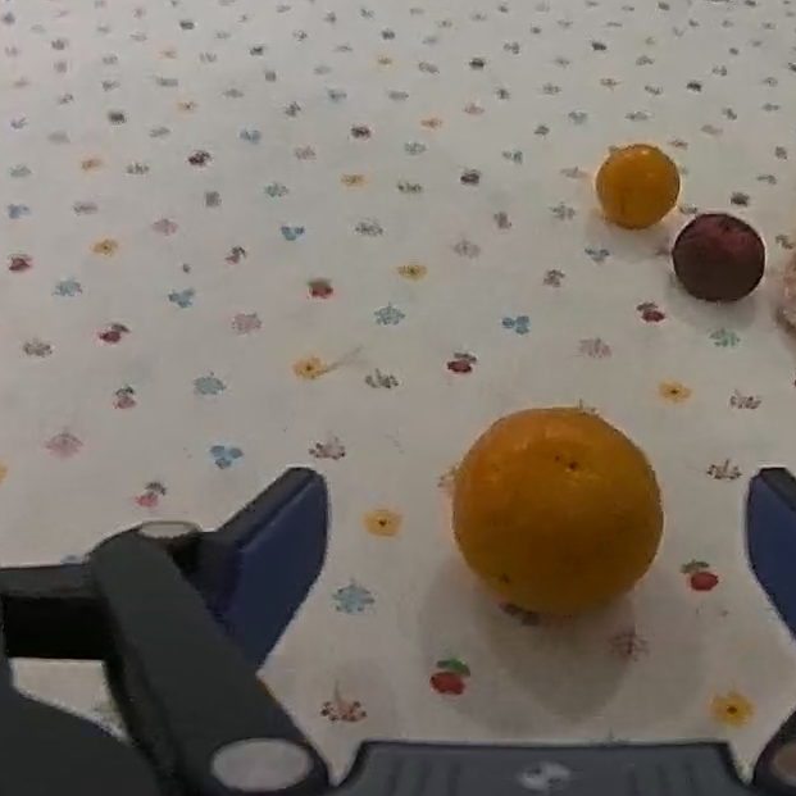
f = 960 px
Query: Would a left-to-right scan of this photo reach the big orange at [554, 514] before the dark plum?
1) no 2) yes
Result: 2
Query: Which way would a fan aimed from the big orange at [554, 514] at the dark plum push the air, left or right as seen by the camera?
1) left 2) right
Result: 2
